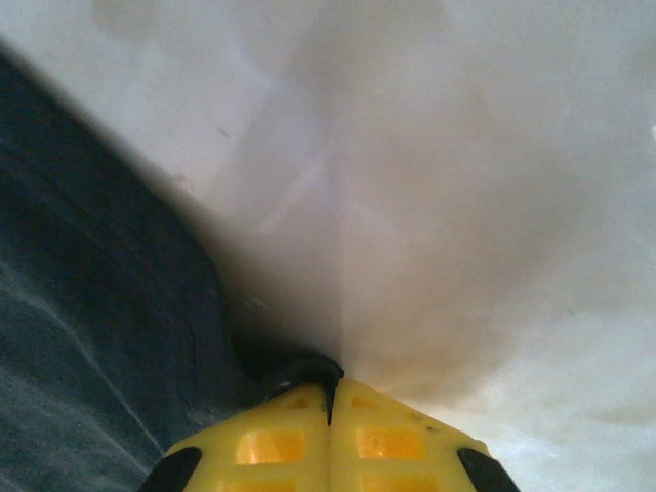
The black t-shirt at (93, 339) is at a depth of 0.09m.
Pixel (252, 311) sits 0.09m from the camera.
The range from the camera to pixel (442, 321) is 0.08m.
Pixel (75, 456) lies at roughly 0.15m from the camera.
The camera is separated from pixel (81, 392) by 0.12m.
